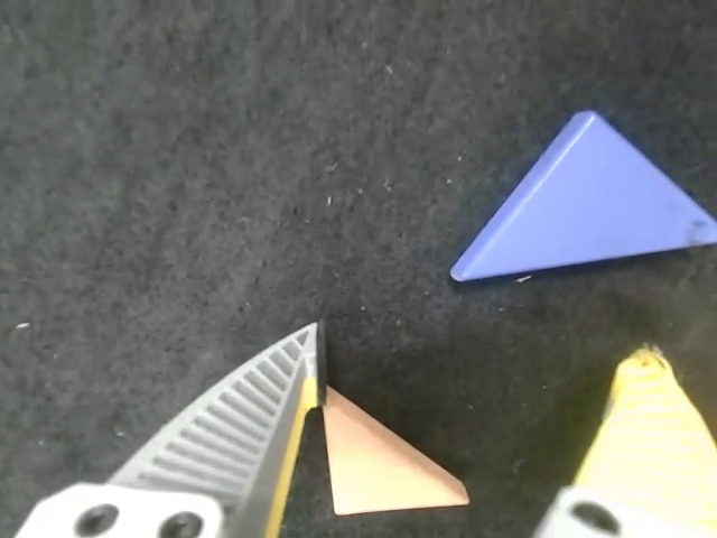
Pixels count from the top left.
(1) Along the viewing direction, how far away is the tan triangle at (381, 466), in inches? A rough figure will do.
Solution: 5 inches.
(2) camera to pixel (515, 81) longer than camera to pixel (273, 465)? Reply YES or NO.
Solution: YES.
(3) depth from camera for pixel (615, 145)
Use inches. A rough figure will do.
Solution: 4 inches.
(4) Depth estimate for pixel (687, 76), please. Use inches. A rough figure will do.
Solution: 4 inches.
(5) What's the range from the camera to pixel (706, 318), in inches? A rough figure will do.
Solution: 5 inches.
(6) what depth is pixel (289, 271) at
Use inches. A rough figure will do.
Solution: 5 inches.
